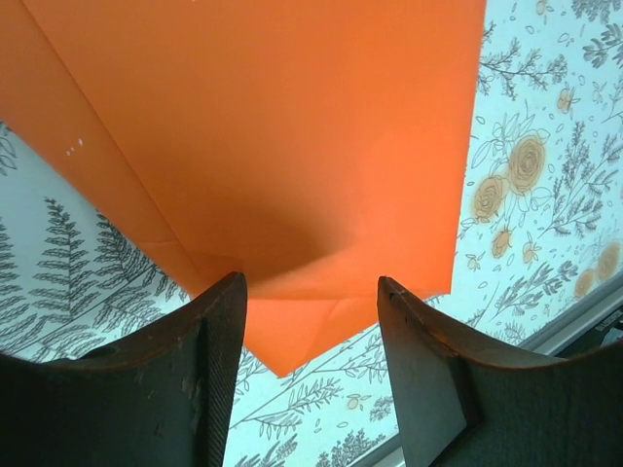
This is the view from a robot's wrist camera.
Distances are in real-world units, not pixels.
(1) The point at [384, 394] to the point at [274, 52], how far? Reply in plain English.
Solution: Straight-line distance, the point at [384, 394] to the point at [274, 52]: 20.5 centimetres.
(2) What's the depth of the point at [274, 52] in this frame? Answer in a sentence.
Solution: Looking through the camera, the point at [274, 52] is about 14.9 centimetres away.
(3) Which one is less deep in the scene, the point at [418, 391] or the point at [384, 140]? Answer in a sentence.
Solution: Of the point at [418, 391] and the point at [384, 140], the camera is closer to the point at [418, 391].
(4) how far apart the point at [384, 140] and the point at [240, 262]
Answer in a sentence.
Solution: The Euclidean distance from the point at [384, 140] to the point at [240, 262] measures 9.0 centimetres.
(5) Tell me the distance between the camera and the point at [240, 262]. Answer in a sentence.
Solution: In this image, the depth of the point at [240, 262] is roughly 16.6 centimetres.
(6) is the point at [415, 449] more distant from the lens than the point at [384, 394]
Yes or no?
Solution: no
(7) how far apart the point at [418, 391] and the point at [158, 400]
Answer in a sentence.
Solution: The actual distance between the point at [418, 391] and the point at [158, 400] is close to 5.9 centimetres.
